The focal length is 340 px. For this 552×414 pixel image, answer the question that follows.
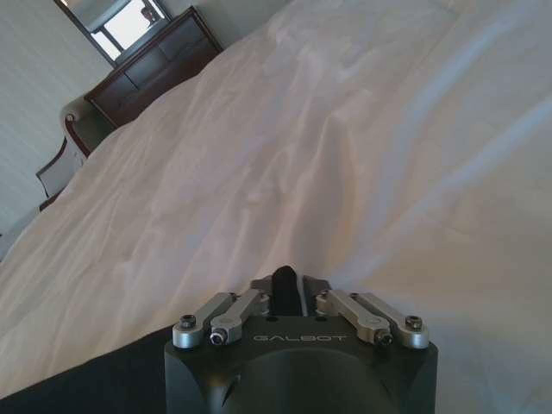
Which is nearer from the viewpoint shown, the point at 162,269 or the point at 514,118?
the point at 514,118

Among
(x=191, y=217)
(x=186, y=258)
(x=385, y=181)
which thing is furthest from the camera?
(x=191, y=217)

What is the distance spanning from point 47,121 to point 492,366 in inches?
156.38

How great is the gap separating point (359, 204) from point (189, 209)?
0.731 ft

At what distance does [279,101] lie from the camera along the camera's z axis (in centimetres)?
49.1

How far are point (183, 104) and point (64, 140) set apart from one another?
9.880 feet

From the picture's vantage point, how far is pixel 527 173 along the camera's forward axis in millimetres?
175

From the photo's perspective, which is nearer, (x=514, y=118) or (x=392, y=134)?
(x=514, y=118)

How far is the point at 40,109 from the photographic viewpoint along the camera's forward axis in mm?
3193

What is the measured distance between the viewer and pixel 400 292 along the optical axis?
6.88 inches

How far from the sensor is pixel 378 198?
228 millimetres

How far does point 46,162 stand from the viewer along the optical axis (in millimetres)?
3456

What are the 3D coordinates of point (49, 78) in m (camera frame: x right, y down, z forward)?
(-2.038, -1.215, 3.071)

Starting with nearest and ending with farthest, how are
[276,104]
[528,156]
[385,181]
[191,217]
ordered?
1. [528,156]
2. [385,181]
3. [191,217]
4. [276,104]

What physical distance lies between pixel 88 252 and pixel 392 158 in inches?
17.40

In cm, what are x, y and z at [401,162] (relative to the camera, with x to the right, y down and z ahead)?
(9.0, -3.3, 23.4)

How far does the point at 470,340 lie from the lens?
0.141 meters

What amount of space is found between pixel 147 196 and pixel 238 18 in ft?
9.983

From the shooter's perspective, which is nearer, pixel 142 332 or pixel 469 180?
pixel 469 180

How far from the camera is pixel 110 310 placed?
328 mm

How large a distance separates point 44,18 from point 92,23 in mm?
422

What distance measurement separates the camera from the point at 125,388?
0.717 feet

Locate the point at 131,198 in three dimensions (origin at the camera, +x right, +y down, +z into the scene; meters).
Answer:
(-0.226, -0.019, 0.544)
